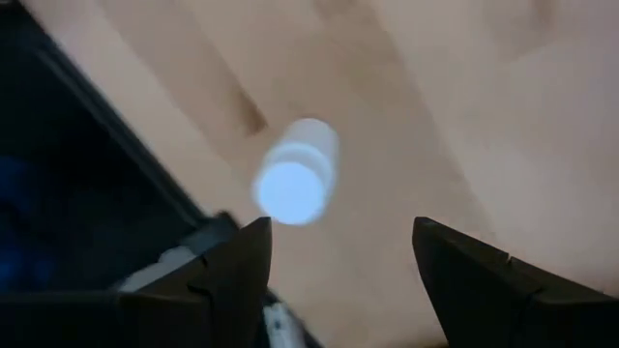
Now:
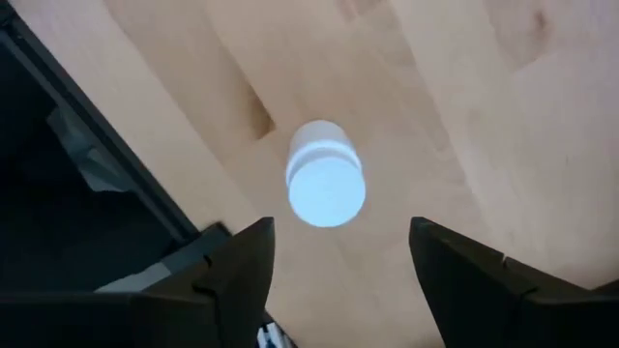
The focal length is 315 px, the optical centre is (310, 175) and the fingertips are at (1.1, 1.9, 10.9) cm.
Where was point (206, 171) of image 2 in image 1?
[209, 165]
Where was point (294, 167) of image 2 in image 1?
[267, 168]
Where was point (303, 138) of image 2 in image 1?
[287, 137]
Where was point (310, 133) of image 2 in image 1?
[293, 133]
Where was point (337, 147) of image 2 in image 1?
[306, 150]
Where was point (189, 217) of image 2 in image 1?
[199, 205]
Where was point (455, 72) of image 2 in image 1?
[445, 67]
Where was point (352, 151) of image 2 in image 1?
[327, 152]
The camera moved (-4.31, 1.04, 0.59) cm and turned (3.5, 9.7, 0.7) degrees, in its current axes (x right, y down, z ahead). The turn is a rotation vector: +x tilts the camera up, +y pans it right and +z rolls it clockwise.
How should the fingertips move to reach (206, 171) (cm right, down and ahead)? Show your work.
In image 1: (209, 165)
Lens distortion: small
With the camera's turn undone = (209, 165) rotated by (-3.5, -9.7, -0.7) degrees = (146, 186)
Parallax in x = 146 − 206 = -60 px
Pixels from centre = 146 − 310 = -164 px
Depth = (focal length × move right − pixels from centre × move ahead) / parallax = (315 × (-4.31) − (-164) × 0.59) / (-60) = (-1357.65 − (-96.76)) / (-60) = -1260.89 / (-60) = 21.0 cm
Right of the camera = (x − centre x) × depth / focal length = (206 − 310) × 21.0 / 315 = -6.9 cm
Down from the camera = (y − centre y) × depth / focal length = (171 − 175) × 21.0 / 315 = -0.3 cm
Offset = (right, down, depth) − fingertips = (-6.9, -0.3, 21.0) − (1.1, 1.9, 10.9) = (-8.0, -2.2, 10.1) cm
Would closing now pinch that exact spot? no
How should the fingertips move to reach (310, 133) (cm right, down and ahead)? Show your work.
In image 1: (293, 133)
Lens distortion: small
With the camera's turn undone = (293, 133) rotated by (-3.5, -9.7, -0.7) degrees = (238, 152)
Parallax in x = 238 − 310 = -72 px
Pixels from centre = 238 − 310 = -72 px
Depth = (focal length × move right − pixels from centre × move ahead) / parallax = (315 × (-4.31) − (-72) × 0.59) / (-72) = (-1357.65 − (-42.48)) / (-72) = -1315.17 / (-72) = 18.3 cm
Right of the camera = (x − centre x) × depth / focal length = (310 − 310) × 18.3 / 315 = 0.0 cm
Down from the camera = (y − centre y) × depth / focal length = (133 − 175) × 18.3 / 315 = -2.4 cm
Offset = (right, down, depth) − fingertips = (0.0, -2.4, 18.3) − (1.1, 1.9, 10.9) = (-1.1, -4.3, 7.4) cm
Would closing now pinch that exact spot? no
